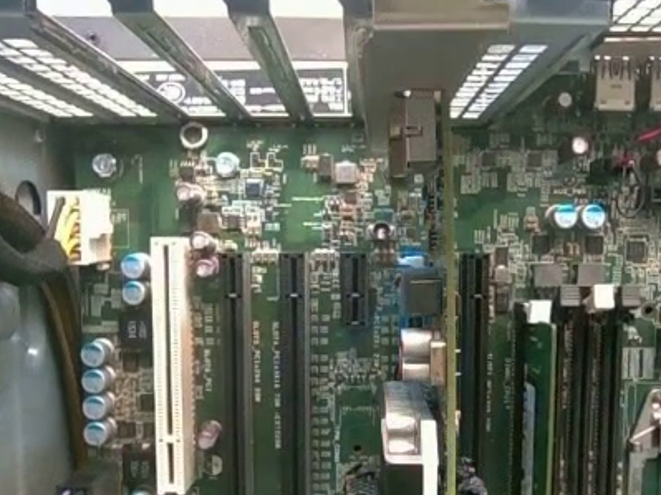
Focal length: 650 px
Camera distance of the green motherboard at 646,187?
The camera is 21.9 cm from the green motherboard at 646,187.
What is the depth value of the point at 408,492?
12.4 cm or so.
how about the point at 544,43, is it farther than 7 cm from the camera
yes
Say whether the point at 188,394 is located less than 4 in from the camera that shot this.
no
